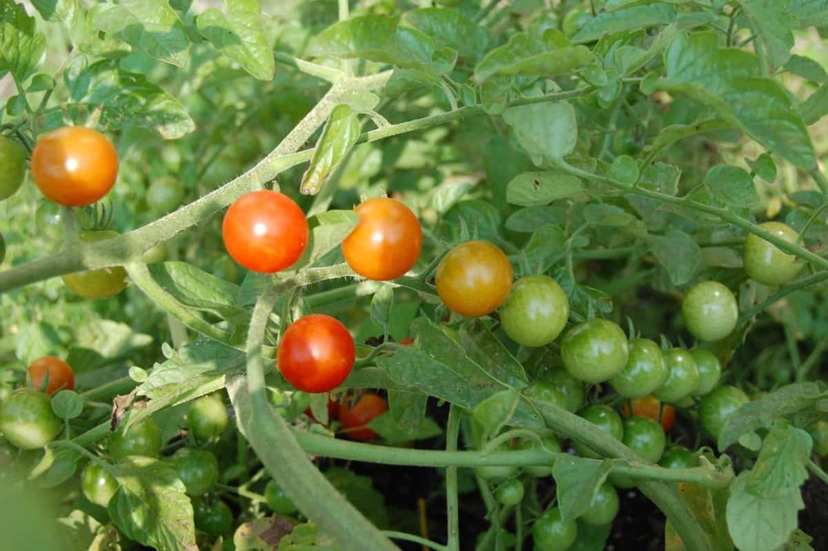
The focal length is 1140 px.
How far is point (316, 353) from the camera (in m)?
0.344
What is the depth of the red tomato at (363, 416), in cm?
51.0
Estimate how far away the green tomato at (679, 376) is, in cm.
41.5
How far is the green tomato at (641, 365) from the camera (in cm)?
40.3
